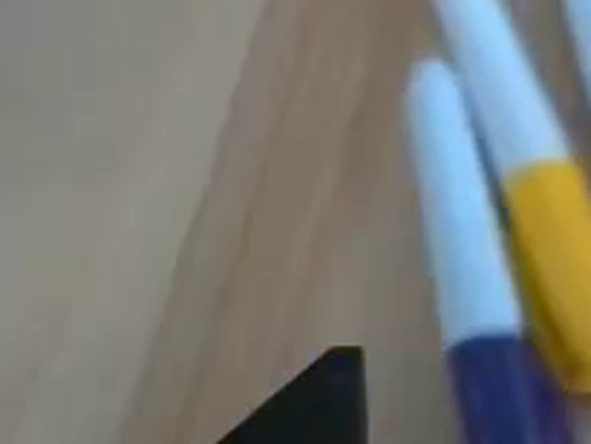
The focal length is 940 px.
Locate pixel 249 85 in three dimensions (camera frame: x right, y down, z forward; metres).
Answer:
(-0.008, -0.025, 0.174)

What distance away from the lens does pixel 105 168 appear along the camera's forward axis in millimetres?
176

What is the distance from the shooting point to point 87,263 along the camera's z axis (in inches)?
6.67

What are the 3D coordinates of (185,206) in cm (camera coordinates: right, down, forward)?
(-1.8, -0.3, 16.8)

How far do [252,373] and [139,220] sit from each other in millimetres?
36

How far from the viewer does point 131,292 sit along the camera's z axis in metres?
0.165

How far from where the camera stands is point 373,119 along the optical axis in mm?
164

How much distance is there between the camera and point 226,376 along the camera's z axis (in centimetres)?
15.3

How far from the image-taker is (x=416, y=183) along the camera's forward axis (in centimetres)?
15.6

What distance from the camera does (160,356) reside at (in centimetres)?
15.8

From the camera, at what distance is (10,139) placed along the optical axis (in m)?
0.185

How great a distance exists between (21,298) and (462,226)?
0.259 feet

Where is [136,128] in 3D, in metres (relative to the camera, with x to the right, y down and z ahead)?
(-0.028, -0.017, 0.178)

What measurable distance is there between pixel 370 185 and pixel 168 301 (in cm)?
3.9

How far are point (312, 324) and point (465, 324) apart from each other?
28 millimetres

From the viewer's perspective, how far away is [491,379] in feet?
0.427

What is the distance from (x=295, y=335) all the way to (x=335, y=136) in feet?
0.118
